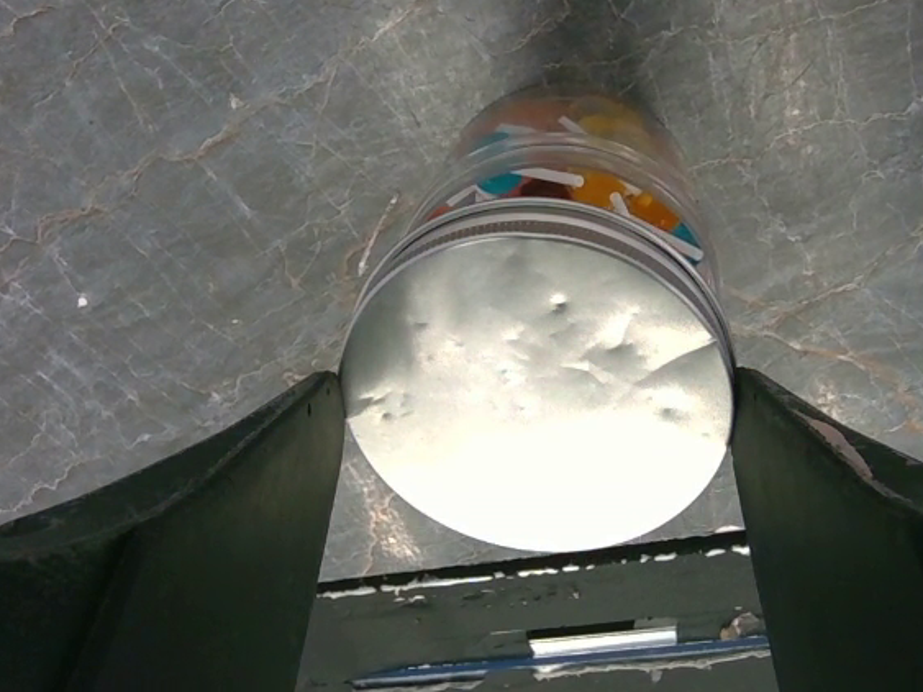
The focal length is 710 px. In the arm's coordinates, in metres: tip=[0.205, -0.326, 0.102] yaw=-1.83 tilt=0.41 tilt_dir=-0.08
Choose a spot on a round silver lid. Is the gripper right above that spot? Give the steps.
Round silver lid: pixel (536, 364)
Spot straight below the gripper: (536, 389)
Offset right in the picture ≈ 0.001 m
Offset up in the picture ≈ 0.009 m
Picture right, in the arm's axes = (cos(yaw), sin(yaw)) = (cos(-1.83), sin(-1.83)) = (-0.256, -0.967)
Picture up, in the arm's axes = (-sin(yaw), cos(yaw)) = (0.967, -0.256)
Move = offset right * picture right + offset up * picture up = 0.001 * (-0.256, -0.967) + 0.009 * (0.967, -0.256) = (0.008, -0.003) m
New position = tip + move = (0.205, -0.326) + (0.008, -0.003) = (0.213, -0.329) m
Distance to move = sqrt(0.008^2 + (-0.003)^2) = 0.009 m
Lined up (within 0.02 m)? 0.009 < 0.02, so yes
